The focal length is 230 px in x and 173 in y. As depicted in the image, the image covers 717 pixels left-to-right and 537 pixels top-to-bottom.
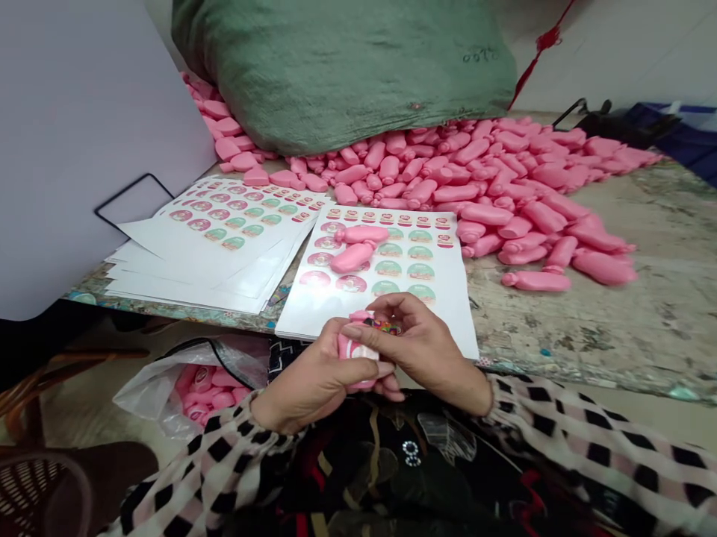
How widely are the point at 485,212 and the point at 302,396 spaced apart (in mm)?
421

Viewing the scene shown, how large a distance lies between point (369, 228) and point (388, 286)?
136mm

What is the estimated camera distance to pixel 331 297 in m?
0.328

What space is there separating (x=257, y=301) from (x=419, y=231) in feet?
1.015

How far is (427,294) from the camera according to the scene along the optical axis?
0.342 metres

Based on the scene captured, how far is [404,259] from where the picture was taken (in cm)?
38.1

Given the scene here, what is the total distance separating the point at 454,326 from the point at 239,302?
0.300m

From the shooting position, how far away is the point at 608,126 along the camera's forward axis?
2.050 feet

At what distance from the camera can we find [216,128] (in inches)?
22.30

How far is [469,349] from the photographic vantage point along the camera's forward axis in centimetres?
29.5

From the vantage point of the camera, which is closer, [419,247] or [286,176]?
[419,247]

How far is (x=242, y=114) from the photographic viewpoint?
1.699 ft

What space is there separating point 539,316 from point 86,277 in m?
0.708

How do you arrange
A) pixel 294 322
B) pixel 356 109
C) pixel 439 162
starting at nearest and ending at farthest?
pixel 294 322, pixel 356 109, pixel 439 162

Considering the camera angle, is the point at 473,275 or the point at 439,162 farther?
the point at 439,162

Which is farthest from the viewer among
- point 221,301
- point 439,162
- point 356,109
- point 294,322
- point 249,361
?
point 439,162

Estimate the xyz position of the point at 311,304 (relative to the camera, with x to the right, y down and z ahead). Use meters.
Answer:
(-0.066, 0.066, 0.317)

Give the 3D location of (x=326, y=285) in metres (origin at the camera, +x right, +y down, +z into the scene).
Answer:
(-0.048, 0.033, 0.339)

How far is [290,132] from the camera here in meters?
0.490

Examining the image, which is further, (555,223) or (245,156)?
(245,156)

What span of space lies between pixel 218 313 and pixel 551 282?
0.492 meters

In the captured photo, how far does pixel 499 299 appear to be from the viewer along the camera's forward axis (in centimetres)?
37.7

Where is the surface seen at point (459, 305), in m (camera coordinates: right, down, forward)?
(0.136, 0.068, 0.336)
